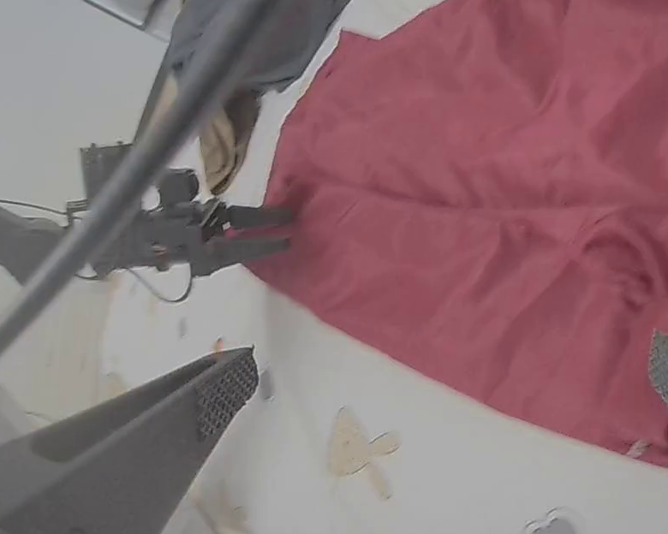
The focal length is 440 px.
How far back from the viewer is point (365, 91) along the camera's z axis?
0.414 metres

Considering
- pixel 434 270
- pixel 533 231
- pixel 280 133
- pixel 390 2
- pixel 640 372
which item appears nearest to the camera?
pixel 640 372

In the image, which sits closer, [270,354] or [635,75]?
[635,75]

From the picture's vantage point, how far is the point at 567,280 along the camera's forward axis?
9.39 inches

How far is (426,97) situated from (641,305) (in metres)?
0.253

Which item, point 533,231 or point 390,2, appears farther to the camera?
point 390,2

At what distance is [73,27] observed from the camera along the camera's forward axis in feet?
9.011

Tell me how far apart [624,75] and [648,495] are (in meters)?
0.245

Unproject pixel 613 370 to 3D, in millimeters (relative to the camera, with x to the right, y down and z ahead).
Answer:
(144, 64, 211)

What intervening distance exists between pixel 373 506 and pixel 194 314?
412 mm

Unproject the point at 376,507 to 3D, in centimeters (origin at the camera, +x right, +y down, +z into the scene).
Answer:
(2.5, 19.0, 34.8)

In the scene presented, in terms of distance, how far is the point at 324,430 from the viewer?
40.8cm

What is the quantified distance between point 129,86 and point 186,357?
307.2cm

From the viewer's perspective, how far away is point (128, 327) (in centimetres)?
93.8

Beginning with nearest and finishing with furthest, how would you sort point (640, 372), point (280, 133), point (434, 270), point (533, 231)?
point (640, 372) < point (533, 231) < point (434, 270) < point (280, 133)

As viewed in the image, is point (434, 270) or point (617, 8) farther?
point (434, 270)

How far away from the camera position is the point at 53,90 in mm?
2755

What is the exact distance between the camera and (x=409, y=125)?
0.369 m

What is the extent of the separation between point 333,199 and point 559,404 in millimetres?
280

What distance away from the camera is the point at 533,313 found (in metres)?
0.254

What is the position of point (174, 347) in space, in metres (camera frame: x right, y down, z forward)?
(-0.249, 0.129, 0.721)

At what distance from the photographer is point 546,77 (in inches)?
10.36

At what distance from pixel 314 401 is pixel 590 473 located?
0.253 m
